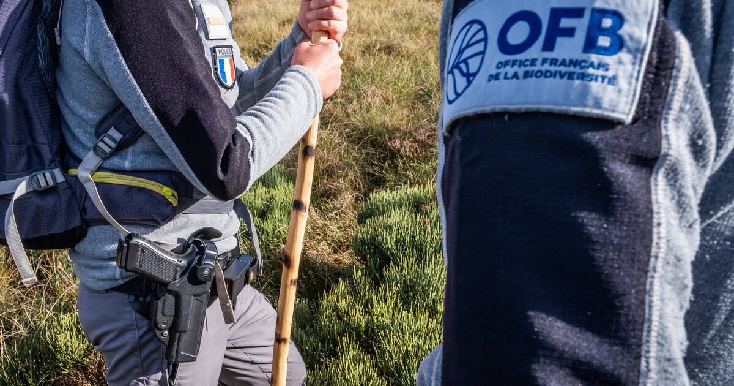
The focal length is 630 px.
Prompt: Let me check the distance from the black duty belt seen at <149, 285> to the handgun in holster seen at <182, 287>. (in metres)
Response: approx 0.07 m

Prompt: Let me check the distance from the surface at <613, 315> to the backpack strap seen at <92, 166>. (in metres)
Response: approx 0.99 m

Prompt: Let me check the distance from the surface at <85, 79> to the surface at <21, 147>. (in metres)
Response: approx 0.19 m

Prompt: The backpack strap seen at <92, 166> — depth in metres?
Response: It's about 1.22 m away.

Prompt: What's the depth to the surface at <613, 315> in metres?
Response: 0.62 m from the camera.

Prompt: Could you check if the handgun in holster is closer to the camera than 1 m?
Response: no

